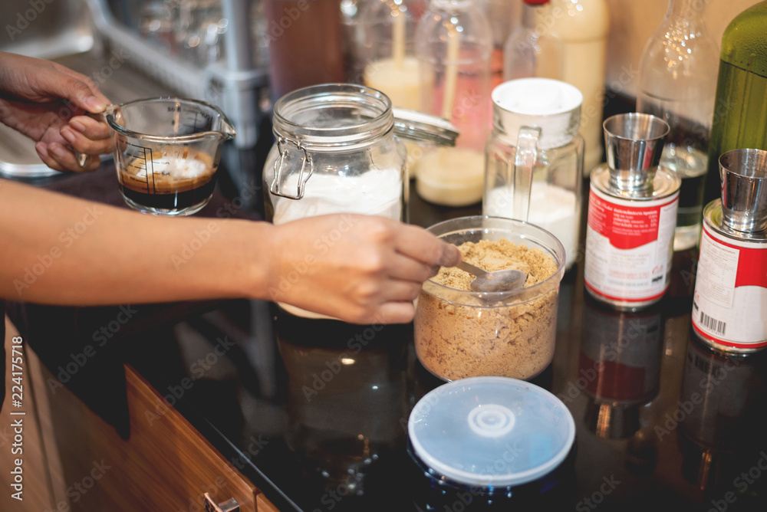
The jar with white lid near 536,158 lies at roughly 1014 mm from the camera.
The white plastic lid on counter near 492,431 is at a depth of 811 mm.
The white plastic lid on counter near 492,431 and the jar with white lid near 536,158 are 300 mm apart.
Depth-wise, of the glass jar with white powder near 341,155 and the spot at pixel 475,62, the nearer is the glass jar with white powder near 341,155.
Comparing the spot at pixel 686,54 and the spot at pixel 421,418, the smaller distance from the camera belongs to the spot at pixel 421,418.
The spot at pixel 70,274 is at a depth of 775 mm.
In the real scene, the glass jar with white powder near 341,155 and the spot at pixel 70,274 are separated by 263 mm, point to point.
